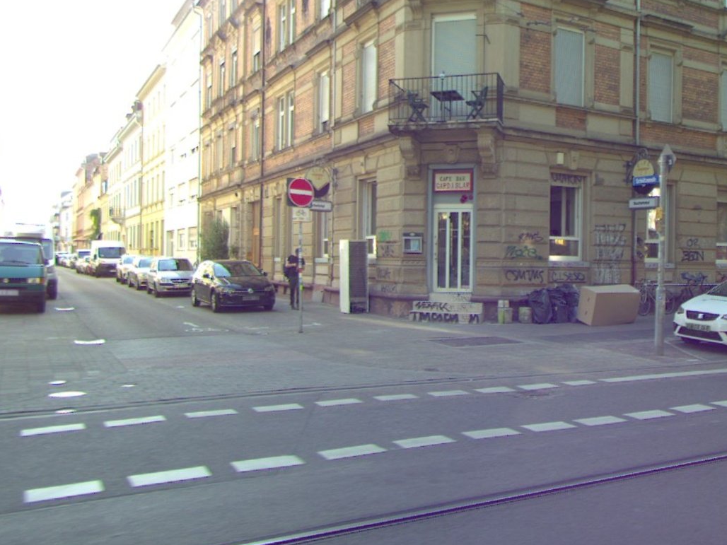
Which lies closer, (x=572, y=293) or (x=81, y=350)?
(x=81, y=350)

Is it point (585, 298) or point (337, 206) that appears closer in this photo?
point (585, 298)

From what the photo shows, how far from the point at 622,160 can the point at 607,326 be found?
5986 mm

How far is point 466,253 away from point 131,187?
172 feet

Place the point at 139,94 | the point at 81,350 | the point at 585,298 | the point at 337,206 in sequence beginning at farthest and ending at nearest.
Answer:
the point at 139,94 > the point at 337,206 > the point at 585,298 > the point at 81,350

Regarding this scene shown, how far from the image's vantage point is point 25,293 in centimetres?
1896

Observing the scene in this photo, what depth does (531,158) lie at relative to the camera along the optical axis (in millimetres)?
17590

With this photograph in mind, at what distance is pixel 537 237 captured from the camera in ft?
58.1

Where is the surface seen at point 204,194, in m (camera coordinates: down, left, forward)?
(-4.08, 8.52, 38.34)

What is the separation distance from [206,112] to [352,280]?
1986cm

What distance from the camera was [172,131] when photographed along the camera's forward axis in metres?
46.8

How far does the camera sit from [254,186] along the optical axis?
30038 millimetres

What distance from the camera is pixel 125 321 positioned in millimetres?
16049

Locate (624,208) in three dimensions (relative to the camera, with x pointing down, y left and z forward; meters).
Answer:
(-1.72, -7.37, 19.04)

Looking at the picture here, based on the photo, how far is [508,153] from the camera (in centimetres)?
1720

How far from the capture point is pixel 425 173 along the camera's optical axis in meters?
17.8

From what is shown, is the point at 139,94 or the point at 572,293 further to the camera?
the point at 139,94

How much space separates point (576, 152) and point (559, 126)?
856mm

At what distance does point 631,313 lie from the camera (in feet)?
58.2

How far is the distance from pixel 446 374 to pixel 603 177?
11428 mm

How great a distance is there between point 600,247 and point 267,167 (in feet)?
46.0

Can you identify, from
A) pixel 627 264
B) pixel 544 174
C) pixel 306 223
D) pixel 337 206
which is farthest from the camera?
pixel 306 223

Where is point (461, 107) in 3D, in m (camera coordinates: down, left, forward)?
(-4.05, -2.52, 17.57)
